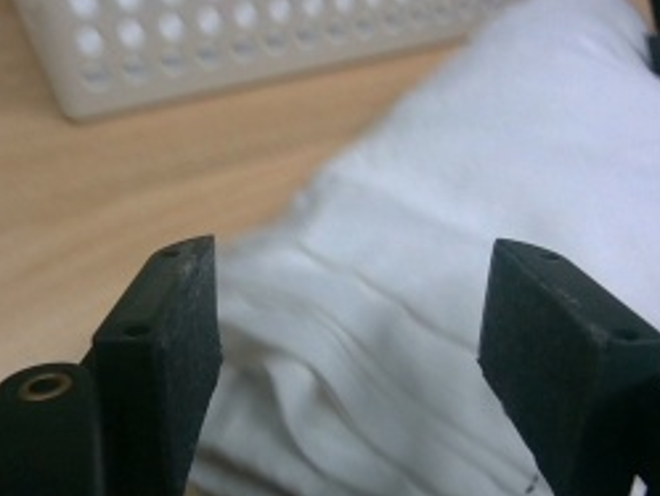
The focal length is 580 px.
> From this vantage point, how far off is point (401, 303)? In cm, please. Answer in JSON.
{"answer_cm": 17.0}
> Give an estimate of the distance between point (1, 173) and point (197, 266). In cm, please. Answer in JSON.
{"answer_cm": 15.2}
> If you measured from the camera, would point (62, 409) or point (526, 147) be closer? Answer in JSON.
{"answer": "point (62, 409)"}
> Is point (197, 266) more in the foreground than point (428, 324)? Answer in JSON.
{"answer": true}
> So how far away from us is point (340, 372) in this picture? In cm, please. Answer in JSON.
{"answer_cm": 15.7}
